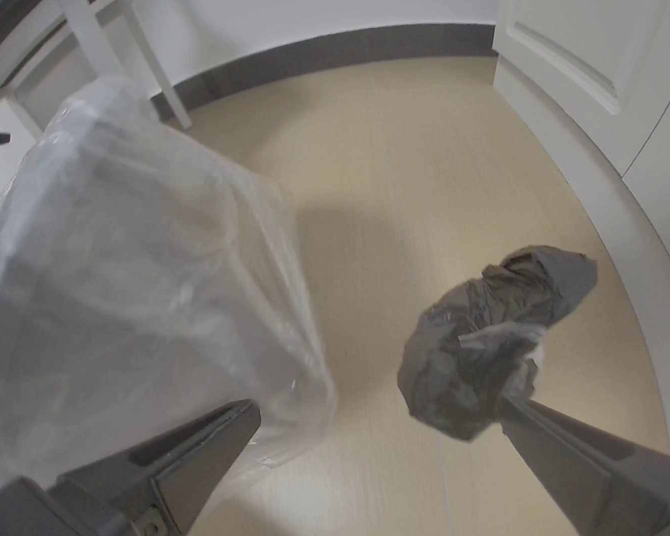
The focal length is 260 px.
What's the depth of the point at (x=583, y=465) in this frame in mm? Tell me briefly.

I'd estimate 35mm.

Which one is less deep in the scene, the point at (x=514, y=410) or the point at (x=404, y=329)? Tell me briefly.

The point at (x=514, y=410) is the nearer one.

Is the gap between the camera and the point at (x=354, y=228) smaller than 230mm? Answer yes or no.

No

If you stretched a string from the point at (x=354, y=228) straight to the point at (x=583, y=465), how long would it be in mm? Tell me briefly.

About 305mm.

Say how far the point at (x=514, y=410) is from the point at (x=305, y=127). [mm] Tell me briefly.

That's roughly 522mm.

